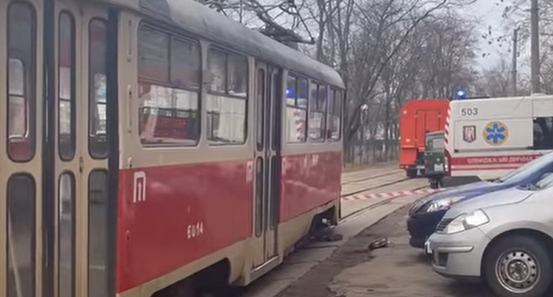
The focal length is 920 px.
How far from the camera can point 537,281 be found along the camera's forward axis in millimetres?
8707

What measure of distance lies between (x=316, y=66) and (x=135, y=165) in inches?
293

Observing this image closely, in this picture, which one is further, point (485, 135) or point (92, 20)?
point (485, 135)

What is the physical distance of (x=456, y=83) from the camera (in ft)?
249

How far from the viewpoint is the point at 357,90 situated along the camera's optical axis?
53531 millimetres

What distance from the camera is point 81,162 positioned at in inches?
219

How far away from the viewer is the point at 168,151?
683 centimetres

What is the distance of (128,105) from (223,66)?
244cm

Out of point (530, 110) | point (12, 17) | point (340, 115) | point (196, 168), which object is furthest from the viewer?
point (530, 110)

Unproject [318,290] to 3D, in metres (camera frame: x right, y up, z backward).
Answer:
(0.47, -1.59, -10.29)

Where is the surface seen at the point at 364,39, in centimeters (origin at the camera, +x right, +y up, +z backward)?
(514, 638, -5345)

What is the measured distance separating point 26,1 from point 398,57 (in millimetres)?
57848

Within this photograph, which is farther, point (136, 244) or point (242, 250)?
point (242, 250)

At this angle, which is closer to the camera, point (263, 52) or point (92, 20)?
point (92, 20)

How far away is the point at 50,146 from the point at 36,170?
7.3 inches

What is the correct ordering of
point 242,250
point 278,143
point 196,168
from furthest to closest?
point 278,143 > point 242,250 > point 196,168

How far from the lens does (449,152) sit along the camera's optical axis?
20.0m

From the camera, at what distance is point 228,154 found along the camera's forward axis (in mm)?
8507

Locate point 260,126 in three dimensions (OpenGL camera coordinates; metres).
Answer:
(-0.17, 0.24, -9.95)

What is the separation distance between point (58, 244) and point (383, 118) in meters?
69.9

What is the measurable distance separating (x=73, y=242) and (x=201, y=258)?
2.27 meters

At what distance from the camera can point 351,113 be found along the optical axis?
52722 mm

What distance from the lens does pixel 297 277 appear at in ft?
37.3
